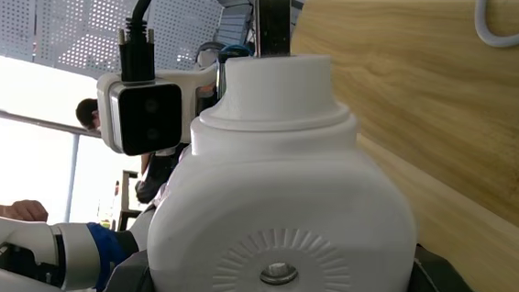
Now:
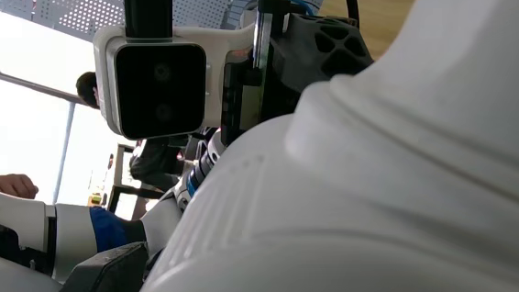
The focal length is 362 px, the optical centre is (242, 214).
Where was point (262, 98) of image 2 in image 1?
hidden
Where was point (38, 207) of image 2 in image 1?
[45, 227]
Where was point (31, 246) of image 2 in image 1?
[46, 261]
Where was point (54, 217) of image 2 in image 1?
[60, 234]
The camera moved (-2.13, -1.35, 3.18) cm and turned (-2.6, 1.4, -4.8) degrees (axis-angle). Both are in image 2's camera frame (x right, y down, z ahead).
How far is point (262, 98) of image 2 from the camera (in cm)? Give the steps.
Same point in image 1: hidden, so can't triangulate
Estimated depth ≈ 14.5 cm
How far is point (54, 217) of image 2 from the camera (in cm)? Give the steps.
Same point in image 1: (60, 234)
Lens distortion: small
With the camera's turn undone = (60, 234) rotated by (2.6, -1.4, 4.8) degrees = (49, 202)
Shift in y = 202 - 217 = -15 px
Pixels from centre = 202 - 214 = -12 px
Depth = (focal length · move down - pixels from centre · move ahead) / shift = (362 · (-1.35) - (-12) · 3.18) / (-15) = (-488.7 - (-38.16)) / (-15) = -450.54 / (-15) = 30.0 cm
